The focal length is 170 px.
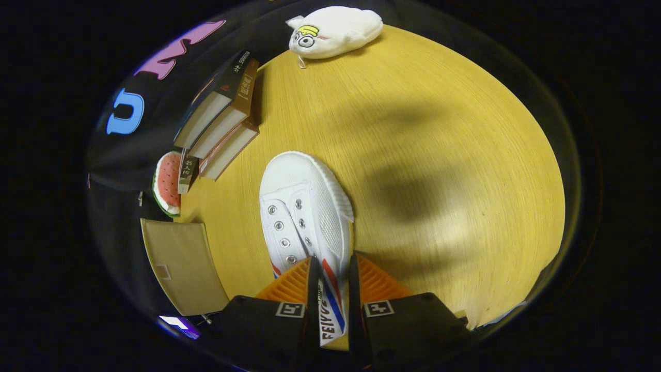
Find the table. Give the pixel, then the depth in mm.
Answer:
(439, 155), 141 mm

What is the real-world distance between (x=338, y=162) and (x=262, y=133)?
0.161 m

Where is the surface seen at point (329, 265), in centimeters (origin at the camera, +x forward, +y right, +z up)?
(12.9, -0.5, -6.9)

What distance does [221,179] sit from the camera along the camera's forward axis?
0.973ft

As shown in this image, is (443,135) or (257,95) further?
(257,95)

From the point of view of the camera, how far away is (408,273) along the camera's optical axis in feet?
0.470

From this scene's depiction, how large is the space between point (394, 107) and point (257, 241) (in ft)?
0.935

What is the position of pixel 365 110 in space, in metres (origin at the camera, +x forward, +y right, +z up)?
(0.177, 0.036, 0.111)

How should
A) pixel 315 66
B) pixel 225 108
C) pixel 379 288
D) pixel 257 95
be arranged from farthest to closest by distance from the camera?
pixel 257 95, pixel 315 66, pixel 225 108, pixel 379 288

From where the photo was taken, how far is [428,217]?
5.58 inches

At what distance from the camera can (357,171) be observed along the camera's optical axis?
0.177 meters

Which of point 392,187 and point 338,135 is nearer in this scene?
point 392,187

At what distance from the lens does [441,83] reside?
0.134m

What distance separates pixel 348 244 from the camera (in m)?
0.142

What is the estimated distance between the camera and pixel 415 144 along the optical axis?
0.496 ft

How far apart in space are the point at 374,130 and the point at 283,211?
5.36 inches

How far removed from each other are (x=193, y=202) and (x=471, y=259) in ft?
2.031

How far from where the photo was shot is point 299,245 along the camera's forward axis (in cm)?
14.4
